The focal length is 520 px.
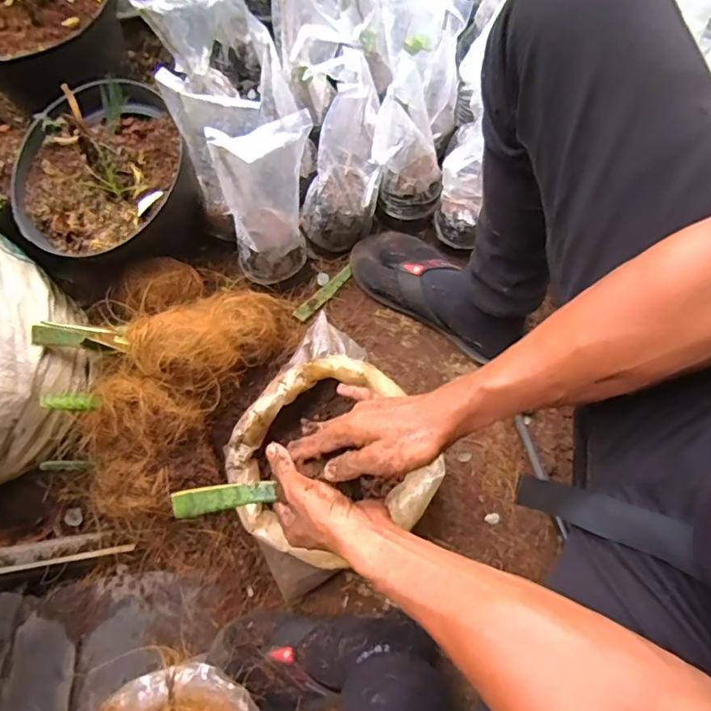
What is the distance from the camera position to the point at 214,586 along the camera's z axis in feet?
2.087

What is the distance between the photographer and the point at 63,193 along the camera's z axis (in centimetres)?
69.6

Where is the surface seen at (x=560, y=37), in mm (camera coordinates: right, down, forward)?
(132, -203, 335)

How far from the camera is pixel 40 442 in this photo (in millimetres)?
647

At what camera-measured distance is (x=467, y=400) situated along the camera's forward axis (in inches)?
15.52

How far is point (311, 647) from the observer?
556 millimetres

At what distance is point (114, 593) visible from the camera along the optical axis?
60.7 cm

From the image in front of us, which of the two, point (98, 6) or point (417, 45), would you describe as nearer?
point (417, 45)

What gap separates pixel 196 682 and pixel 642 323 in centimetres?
51.2

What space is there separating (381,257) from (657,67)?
430 millimetres

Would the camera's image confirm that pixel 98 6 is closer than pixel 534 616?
No

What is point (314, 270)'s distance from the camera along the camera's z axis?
0.755 metres

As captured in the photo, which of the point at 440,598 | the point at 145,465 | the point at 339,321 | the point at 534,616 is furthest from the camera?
the point at 339,321

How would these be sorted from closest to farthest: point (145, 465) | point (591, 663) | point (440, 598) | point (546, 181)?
1. point (591, 663)
2. point (440, 598)
3. point (546, 181)
4. point (145, 465)

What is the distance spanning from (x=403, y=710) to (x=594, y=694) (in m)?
0.215

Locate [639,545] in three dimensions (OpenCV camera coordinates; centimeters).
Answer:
(19.9, 13.3, 36.2)

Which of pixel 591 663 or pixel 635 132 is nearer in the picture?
pixel 591 663

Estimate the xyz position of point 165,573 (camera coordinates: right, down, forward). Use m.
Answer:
(-0.232, 0.267, 0.628)

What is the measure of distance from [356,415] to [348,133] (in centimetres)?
37.5

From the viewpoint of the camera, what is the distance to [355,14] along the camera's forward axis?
0.652 meters

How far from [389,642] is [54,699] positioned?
1.239 feet

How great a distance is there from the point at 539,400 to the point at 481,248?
229 mm

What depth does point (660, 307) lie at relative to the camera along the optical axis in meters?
0.313
